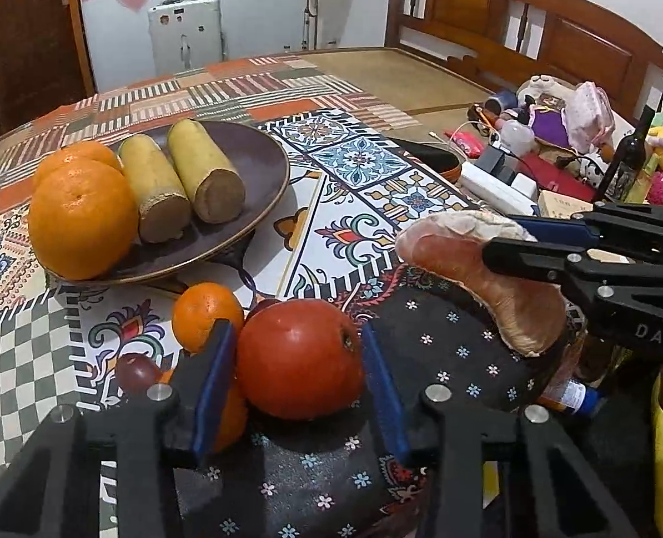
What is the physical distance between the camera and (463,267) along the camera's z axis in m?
0.17

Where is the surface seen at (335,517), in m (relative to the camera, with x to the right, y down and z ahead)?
(0.004, 0.097, 0.107)

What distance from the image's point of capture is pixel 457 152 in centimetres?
70.8

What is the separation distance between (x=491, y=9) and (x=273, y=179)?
1357 millimetres

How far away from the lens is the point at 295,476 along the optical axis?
0.12 m

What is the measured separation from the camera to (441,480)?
58 mm

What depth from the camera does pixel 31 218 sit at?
0.12m

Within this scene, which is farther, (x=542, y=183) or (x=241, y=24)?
(x=241, y=24)

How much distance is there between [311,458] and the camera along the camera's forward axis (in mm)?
123

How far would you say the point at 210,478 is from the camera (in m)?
0.11

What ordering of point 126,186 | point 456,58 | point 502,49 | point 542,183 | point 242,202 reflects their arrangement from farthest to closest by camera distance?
point 456,58 > point 502,49 > point 542,183 > point 242,202 > point 126,186

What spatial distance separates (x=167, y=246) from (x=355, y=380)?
0.445 ft

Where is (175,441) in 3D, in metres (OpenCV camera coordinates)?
(-0.034, 0.040, 0.064)

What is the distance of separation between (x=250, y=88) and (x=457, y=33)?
93.6 cm

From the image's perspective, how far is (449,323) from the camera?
17.6 cm

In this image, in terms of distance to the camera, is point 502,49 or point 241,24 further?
point 241,24

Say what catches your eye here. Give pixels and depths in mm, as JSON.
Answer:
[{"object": "brown plate", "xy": [270, 173], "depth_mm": 225}, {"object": "dark red grape-like fruit", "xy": [137, 371], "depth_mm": 126}, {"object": "desk", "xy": [23, 356], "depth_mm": 133}]

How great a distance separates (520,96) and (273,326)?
3.782ft
